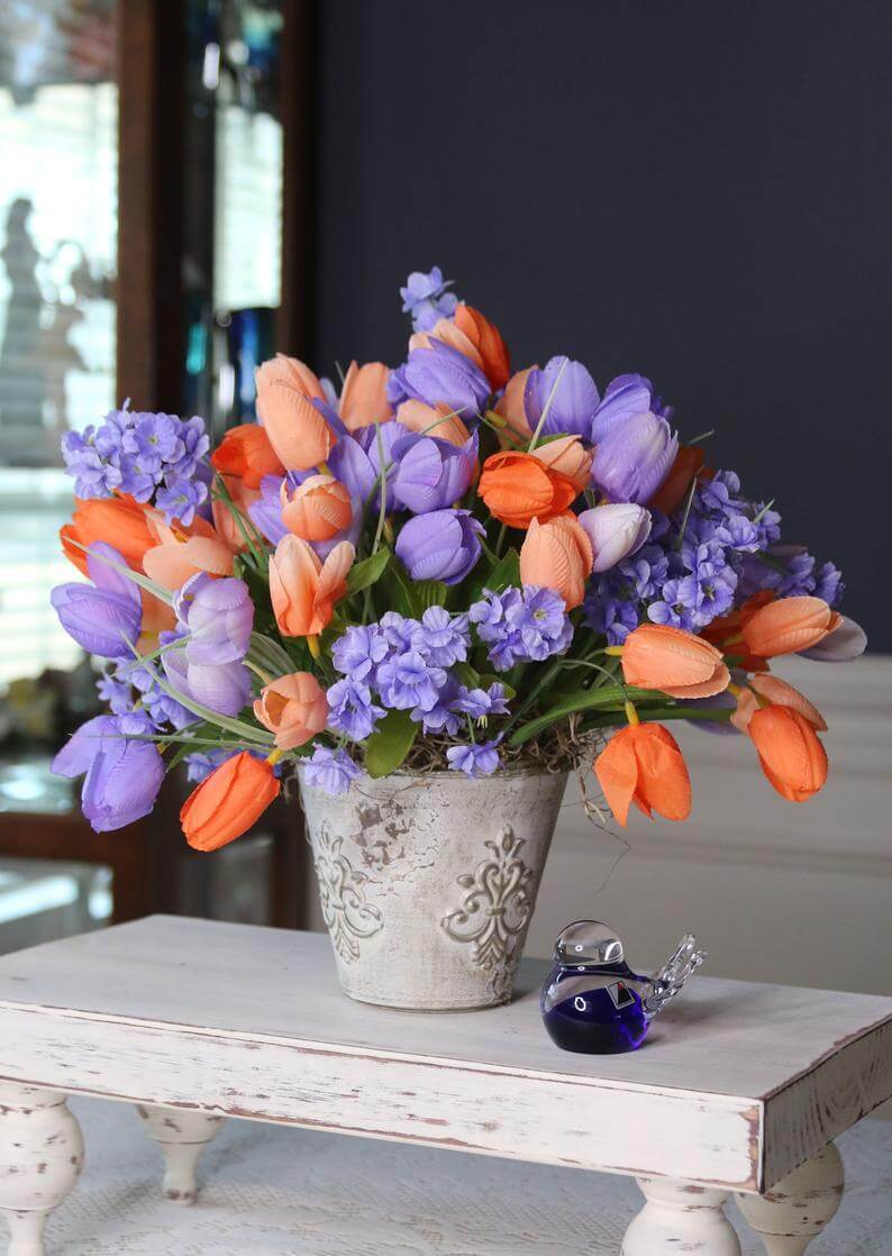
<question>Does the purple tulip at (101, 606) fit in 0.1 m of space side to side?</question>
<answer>yes</answer>
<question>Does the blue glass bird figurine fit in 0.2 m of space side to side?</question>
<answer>yes</answer>
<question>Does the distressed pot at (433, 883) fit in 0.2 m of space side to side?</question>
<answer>yes</answer>
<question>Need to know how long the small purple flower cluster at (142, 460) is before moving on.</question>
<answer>0.08 m</answer>
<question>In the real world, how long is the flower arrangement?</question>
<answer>0.41 m</answer>
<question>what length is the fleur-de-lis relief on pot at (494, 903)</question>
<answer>0.08 m</answer>
